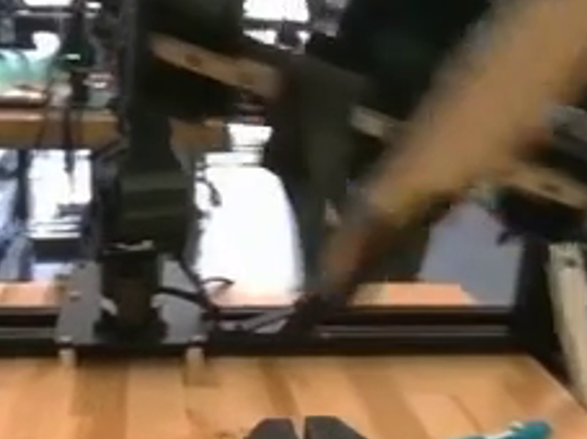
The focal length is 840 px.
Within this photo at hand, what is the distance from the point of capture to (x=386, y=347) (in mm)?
751

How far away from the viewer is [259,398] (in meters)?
0.650

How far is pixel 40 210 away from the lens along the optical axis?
10.241 feet

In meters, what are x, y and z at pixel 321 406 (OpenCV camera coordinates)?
(0.021, 0.146, 0.644)

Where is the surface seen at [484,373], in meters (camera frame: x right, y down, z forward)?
(0.163, 0.134, 0.726)

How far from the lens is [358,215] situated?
28.3cm

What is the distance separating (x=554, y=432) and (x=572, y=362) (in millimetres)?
88

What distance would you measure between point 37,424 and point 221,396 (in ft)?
0.475

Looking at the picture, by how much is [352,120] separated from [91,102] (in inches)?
67.84

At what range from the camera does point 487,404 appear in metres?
0.671

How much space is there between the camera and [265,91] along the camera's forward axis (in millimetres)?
316

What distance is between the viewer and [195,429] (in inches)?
23.51

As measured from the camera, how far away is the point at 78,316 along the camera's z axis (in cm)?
71.9

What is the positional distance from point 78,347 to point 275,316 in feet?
0.590

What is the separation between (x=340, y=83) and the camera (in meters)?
0.296

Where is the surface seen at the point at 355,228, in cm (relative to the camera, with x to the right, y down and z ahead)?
(2.0, 0.4, 28.1)

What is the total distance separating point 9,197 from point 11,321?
2231 mm
